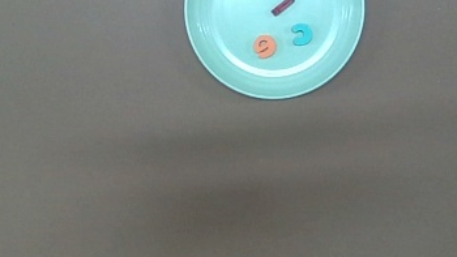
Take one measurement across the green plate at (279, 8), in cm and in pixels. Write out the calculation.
Real span ≈ 19.6 cm
Opposite edges: (184, 8), (363, 8)
Span in pixels = 363 - 184 = 179 px
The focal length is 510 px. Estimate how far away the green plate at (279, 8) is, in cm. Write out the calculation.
Depth = focal length * real span / span in pixels = 510 * 19.6 / 179 = 55.8 cm
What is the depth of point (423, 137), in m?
0.596
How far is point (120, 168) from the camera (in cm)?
61.2
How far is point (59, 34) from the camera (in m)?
0.591
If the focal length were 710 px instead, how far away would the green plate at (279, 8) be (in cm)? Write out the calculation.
Depth = focal length * real span / span in pixels = 710 * 19.6 / 179 = 77.7 cm
